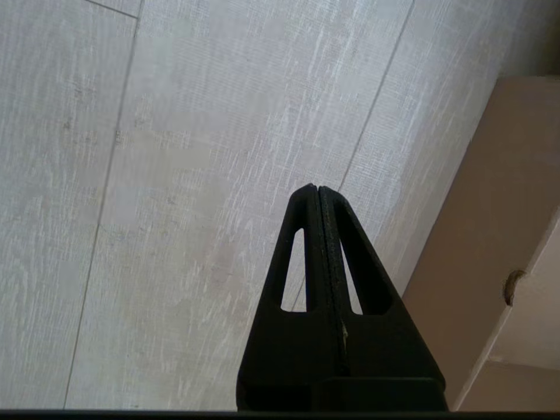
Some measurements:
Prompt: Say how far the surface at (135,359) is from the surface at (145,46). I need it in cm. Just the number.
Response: 29.0

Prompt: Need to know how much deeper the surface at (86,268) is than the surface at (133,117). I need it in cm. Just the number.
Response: 4.4

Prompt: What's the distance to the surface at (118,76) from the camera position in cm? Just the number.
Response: 27.5

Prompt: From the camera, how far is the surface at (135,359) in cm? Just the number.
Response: 37.6

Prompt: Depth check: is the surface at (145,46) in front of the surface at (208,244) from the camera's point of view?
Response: yes

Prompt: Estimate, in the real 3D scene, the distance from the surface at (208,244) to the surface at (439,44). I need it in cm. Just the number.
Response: 25.0

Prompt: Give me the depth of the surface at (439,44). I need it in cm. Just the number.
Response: 29.2

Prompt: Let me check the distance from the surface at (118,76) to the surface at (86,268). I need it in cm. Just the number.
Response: 16.7

